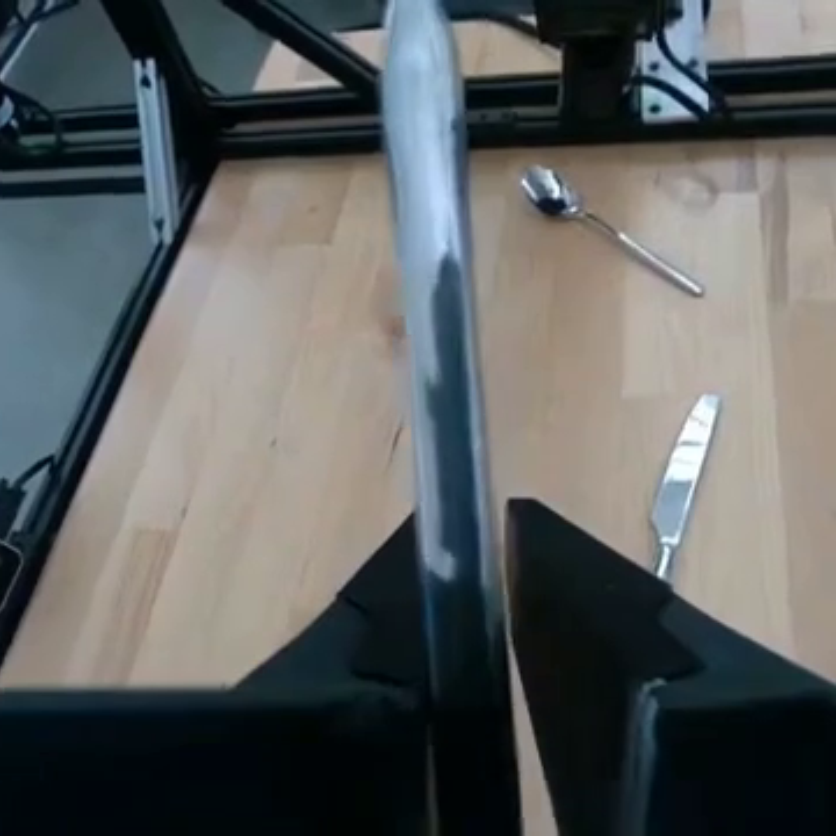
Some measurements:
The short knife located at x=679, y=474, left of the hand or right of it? Right
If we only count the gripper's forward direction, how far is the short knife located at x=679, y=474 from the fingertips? 32 cm
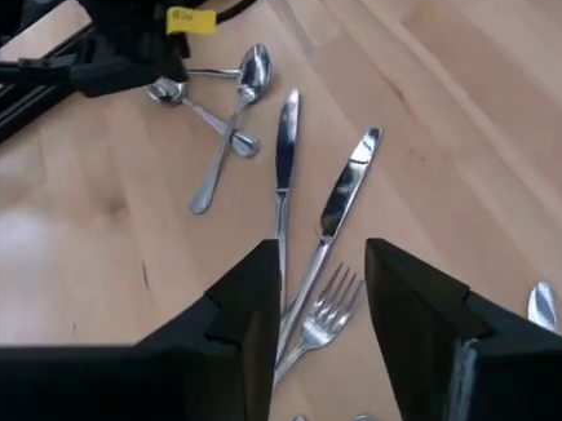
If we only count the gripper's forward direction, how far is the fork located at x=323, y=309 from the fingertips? 18 cm
